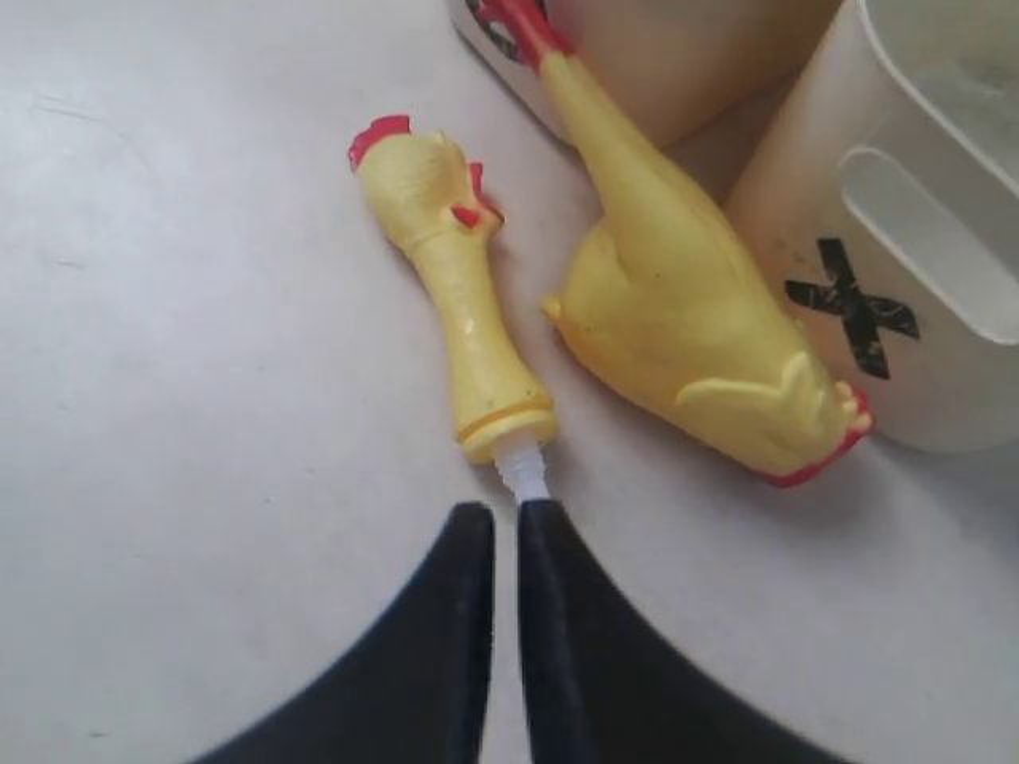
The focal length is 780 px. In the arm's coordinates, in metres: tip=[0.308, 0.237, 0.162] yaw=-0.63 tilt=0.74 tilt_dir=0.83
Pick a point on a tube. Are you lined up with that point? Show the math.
Tube: pixel (523, 475)
Where the gripper would land if lowered vertically: (447, 619)
Error right in the picture ≈ 0.024 m
Error up in the picture ≈ 0.050 m
Picture right, in the arm's axes = (cos(yaw), sin(yaw)) = (cos(-0.63), sin(-0.63)) = (0.808, -0.589)
Picture up, in the arm's axes = (-sin(yaw), cos(yaw)) = (0.589, 0.808)
Move = error right · picture right + error up · picture up = 0.024 · (0.808, -0.589) + 0.050 · (0.589, 0.808) = (0.049, 0.026) m
Goal = tip + move = (0.308, 0.237) + (0.049, 0.026) = (0.357, 0.263) m
Length of the move = √(0.049² + 0.026²) = 0.055 m
Lined up (within 0.02 m)? 0.055 ≥ 0.02, so no
